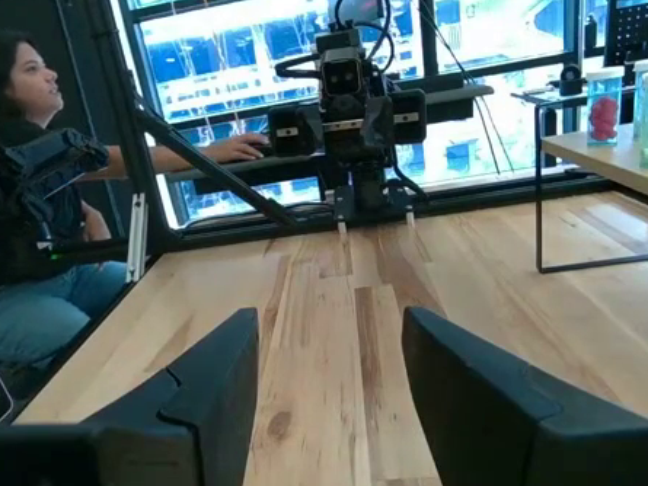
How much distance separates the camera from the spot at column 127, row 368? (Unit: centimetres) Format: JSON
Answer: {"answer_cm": 46.0}
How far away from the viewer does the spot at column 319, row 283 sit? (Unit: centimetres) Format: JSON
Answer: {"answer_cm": 58.4}
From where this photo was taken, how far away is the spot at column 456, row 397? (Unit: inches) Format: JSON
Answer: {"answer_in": 3.2}
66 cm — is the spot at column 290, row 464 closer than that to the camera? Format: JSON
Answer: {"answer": true}
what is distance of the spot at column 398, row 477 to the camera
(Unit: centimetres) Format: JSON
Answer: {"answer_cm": 30.0}
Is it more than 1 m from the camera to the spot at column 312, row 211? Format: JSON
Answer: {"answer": false}
